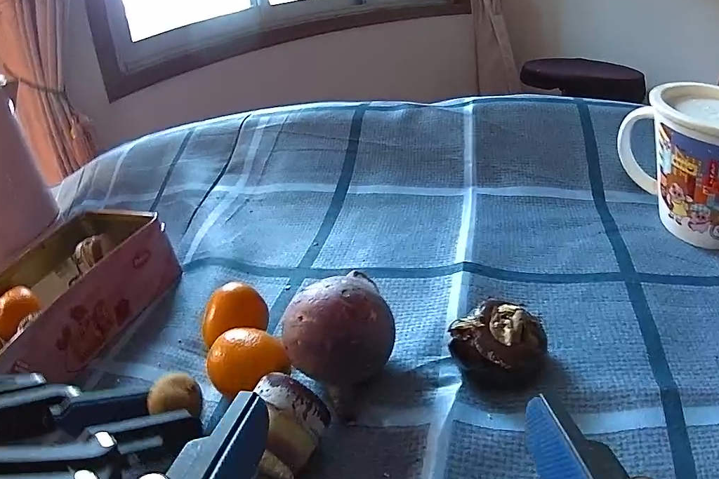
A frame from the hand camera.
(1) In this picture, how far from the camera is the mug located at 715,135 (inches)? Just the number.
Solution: 7.5
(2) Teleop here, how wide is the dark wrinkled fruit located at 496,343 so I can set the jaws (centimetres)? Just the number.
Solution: 4.0
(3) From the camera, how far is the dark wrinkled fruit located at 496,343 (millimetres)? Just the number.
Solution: 176
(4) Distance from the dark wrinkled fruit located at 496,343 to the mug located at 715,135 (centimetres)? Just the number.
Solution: 18.6
